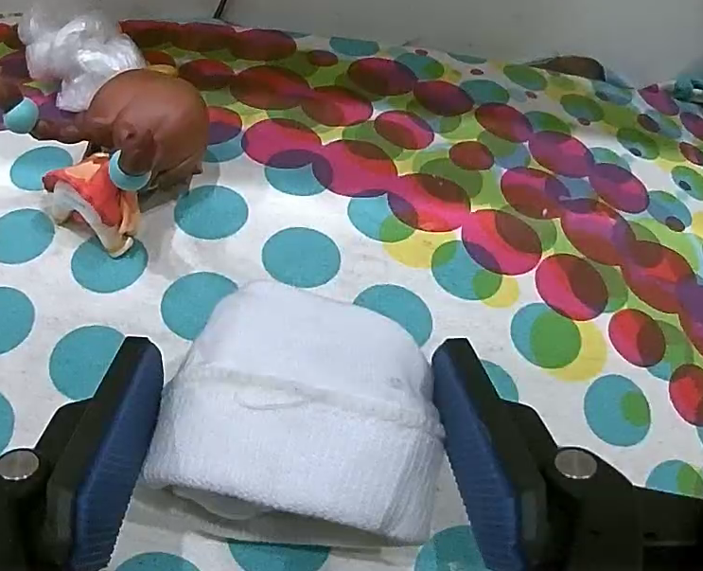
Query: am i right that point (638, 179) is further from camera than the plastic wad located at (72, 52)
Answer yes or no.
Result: Yes.
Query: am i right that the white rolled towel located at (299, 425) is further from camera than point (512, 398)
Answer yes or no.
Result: No.
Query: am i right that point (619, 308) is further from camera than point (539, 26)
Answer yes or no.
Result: No.
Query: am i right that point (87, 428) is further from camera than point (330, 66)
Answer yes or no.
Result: No.
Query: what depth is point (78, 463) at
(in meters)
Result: 0.076 m.
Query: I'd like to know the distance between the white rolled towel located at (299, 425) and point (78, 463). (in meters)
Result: 0.041 m.
